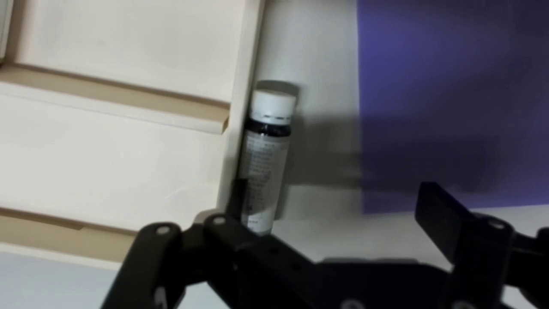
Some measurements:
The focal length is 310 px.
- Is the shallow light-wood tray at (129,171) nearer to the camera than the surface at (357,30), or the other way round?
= surface at (357,30)
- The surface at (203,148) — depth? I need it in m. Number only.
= 0.173
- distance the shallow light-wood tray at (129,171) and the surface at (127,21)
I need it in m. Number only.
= 0.079
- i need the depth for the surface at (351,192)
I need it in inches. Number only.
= 7.1
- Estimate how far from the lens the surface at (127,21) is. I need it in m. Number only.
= 0.156
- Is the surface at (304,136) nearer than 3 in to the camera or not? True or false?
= False.
